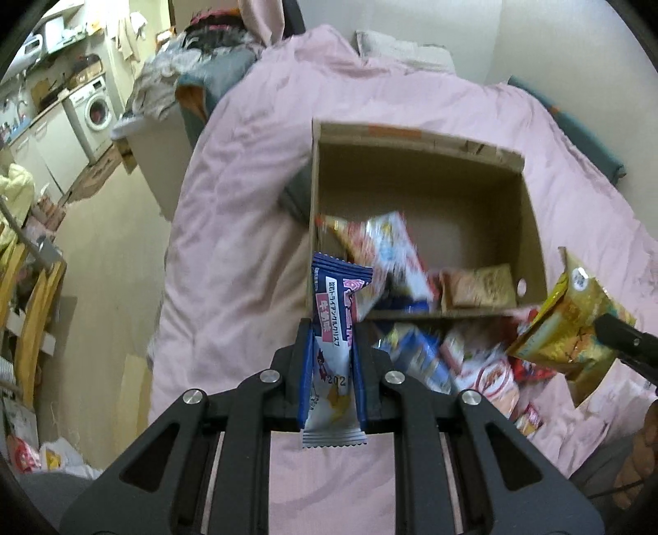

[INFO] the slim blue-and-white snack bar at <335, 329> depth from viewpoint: 10 cm.
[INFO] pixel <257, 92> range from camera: 44 cm.
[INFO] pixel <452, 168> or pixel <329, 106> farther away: Pixel <329, 106>.
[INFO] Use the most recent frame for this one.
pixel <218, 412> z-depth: 6 cm.
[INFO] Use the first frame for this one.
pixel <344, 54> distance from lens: 72 cm.
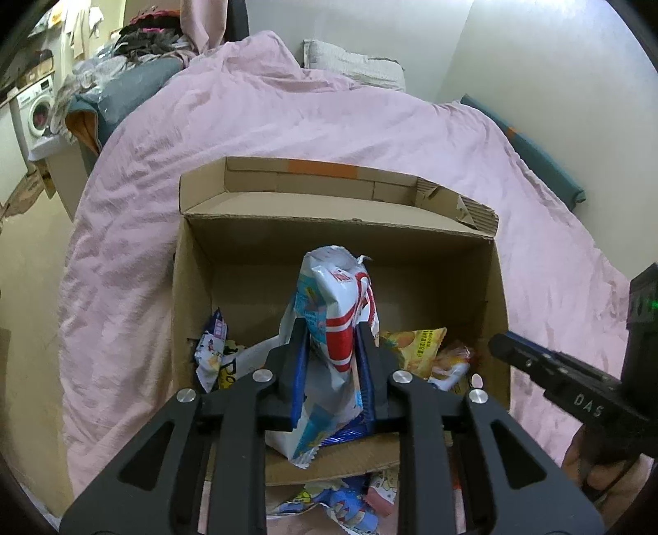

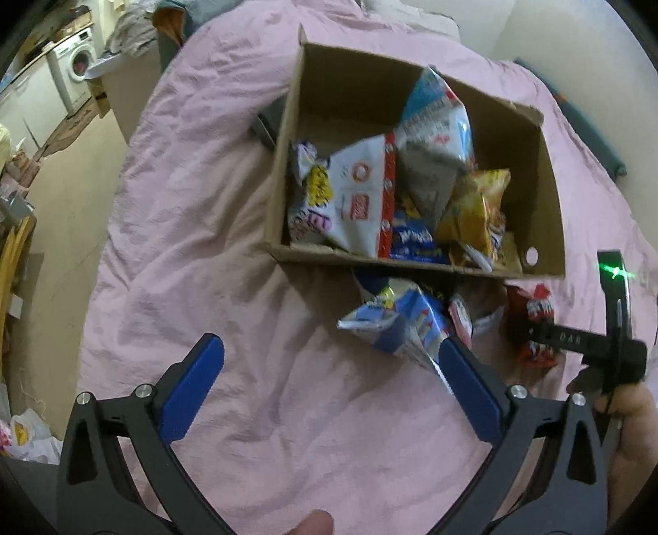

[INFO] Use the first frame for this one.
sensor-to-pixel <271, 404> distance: 7 cm.
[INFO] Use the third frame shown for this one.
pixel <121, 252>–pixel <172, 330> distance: 11 cm.
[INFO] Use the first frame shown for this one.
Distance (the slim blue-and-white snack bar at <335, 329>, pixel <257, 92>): 54 cm.
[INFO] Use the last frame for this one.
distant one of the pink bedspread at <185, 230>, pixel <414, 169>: The pink bedspread at <185, 230>.
